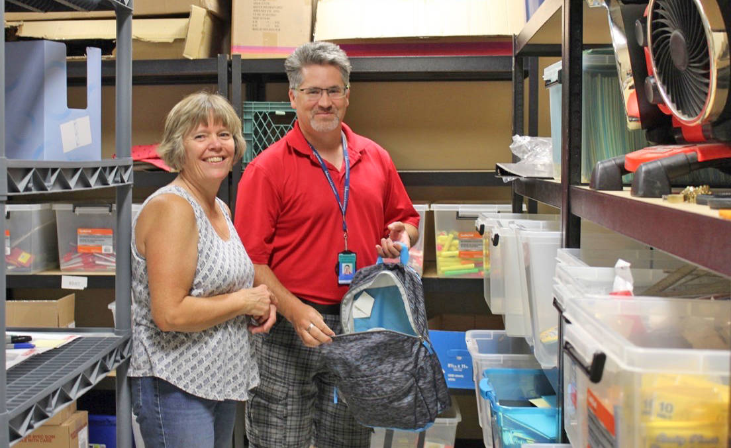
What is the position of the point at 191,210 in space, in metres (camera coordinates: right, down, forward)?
(-0.44, -0.03, 1.75)

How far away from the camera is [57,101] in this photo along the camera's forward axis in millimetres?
1486

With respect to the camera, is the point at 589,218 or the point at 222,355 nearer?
the point at 589,218

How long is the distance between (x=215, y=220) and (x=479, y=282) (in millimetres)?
1496

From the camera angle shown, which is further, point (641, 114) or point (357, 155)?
point (357, 155)

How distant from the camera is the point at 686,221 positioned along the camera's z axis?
812 mm

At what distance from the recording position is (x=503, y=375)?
217cm

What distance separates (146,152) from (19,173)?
2052mm

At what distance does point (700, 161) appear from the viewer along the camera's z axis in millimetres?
1107

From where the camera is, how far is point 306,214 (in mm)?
2244

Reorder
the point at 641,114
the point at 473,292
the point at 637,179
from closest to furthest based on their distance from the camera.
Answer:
1. the point at 637,179
2. the point at 641,114
3. the point at 473,292

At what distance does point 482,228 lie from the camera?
2.48m

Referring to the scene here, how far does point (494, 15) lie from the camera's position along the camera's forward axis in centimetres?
299

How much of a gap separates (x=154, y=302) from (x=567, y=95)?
3.65 feet

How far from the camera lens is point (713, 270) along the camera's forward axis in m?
0.73

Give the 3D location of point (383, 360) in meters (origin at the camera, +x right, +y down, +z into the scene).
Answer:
(0.05, 0.41, 2.03)

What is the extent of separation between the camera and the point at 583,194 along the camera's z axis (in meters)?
1.42

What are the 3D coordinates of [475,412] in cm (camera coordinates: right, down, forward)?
(59, 101, 367)

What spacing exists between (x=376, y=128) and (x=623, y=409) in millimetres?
2907

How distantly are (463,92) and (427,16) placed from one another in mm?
669

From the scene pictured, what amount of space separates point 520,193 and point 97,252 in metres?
1.99

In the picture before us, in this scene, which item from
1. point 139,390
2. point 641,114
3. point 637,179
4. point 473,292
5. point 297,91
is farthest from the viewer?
point 473,292

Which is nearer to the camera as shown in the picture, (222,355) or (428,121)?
(222,355)
